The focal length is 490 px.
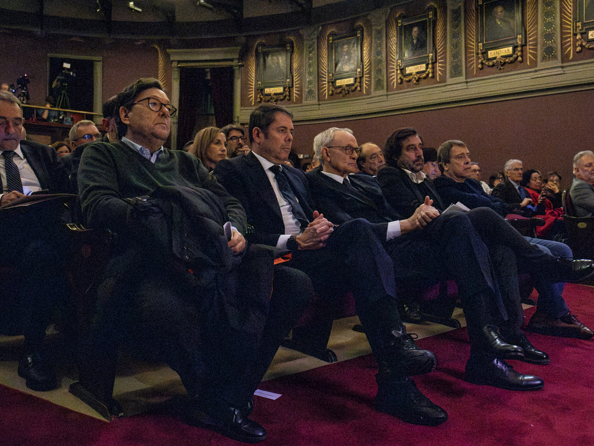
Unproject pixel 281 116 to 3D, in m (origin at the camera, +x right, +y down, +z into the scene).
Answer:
(-0.07, -0.48, 2.19)

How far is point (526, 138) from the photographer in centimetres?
609

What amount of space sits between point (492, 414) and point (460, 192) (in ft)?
4.46

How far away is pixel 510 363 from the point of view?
219 centimetres

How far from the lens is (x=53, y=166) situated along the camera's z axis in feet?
8.16

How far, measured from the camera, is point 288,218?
2131mm

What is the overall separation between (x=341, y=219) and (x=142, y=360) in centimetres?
113

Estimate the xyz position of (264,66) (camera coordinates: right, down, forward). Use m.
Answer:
(-0.57, -2.77, 8.63)

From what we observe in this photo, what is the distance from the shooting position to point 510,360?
2022 mm

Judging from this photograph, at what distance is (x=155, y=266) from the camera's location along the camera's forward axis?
5.00 ft

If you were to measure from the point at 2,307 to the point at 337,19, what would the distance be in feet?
23.4

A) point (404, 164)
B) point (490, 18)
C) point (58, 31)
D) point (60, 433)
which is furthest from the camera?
point (58, 31)

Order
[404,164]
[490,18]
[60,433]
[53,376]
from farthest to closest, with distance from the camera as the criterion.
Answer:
1. [490,18]
2. [404,164]
3. [53,376]
4. [60,433]

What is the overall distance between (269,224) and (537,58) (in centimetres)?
533

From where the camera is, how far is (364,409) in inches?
64.9

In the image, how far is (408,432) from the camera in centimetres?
148

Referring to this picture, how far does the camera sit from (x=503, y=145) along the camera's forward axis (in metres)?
6.30

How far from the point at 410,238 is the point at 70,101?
891 cm

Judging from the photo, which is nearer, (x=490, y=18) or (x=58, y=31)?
(x=490, y=18)

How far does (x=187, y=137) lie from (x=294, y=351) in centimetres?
782

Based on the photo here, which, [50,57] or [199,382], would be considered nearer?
[199,382]

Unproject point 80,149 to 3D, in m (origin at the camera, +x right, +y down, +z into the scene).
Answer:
(-1.07, -0.37, 2.45)

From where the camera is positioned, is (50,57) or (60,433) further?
(50,57)
